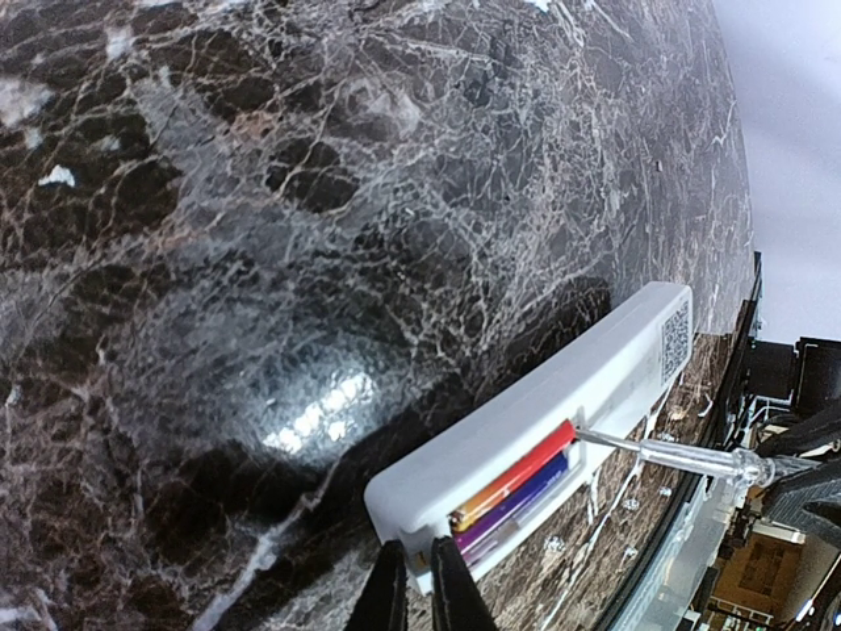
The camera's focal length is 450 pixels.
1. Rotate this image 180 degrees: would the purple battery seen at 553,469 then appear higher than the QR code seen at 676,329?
Yes
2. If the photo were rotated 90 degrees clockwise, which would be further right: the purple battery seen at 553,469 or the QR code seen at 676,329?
The QR code
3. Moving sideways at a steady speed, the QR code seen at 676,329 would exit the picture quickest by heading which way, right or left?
Right
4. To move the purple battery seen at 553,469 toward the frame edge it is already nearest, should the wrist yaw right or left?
Left
